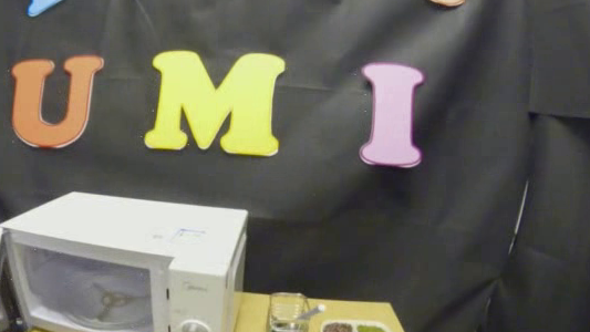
* **the point at [130, 65]/the point at [127, 327] farther from lens:** the point at [130, 65]
* **est. distance the point at [272, 85] to the point at [255, 117]:** 0.111 metres
* **the point at [272, 85] distance from viewpoint:** 0.929 metres
* **d(the point at [314, 189], the point at [130, 65]):** 0.641 metres
* **the point at [314, 189] range from camera:** 0.927 metres
